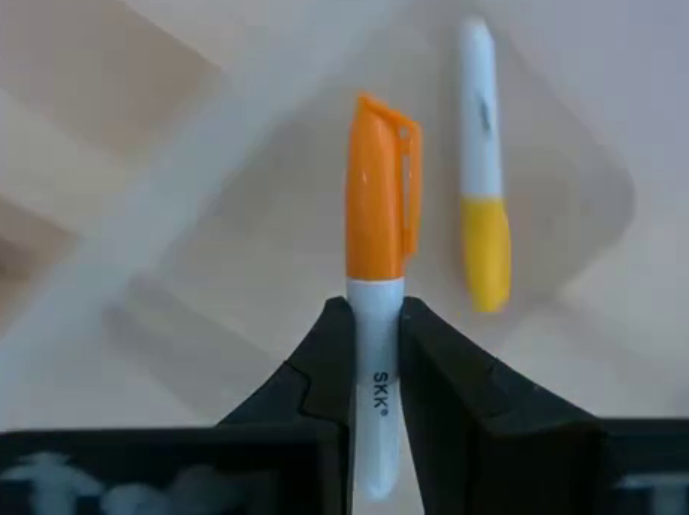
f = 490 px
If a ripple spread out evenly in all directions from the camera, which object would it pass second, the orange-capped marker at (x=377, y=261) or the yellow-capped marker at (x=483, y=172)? The yellow-capped marker.
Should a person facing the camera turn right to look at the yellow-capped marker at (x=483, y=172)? No.
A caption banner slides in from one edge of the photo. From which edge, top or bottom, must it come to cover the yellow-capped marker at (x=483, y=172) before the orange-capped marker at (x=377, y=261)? Top.
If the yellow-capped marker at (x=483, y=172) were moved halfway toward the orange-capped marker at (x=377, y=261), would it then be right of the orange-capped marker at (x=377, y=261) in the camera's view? Yes.
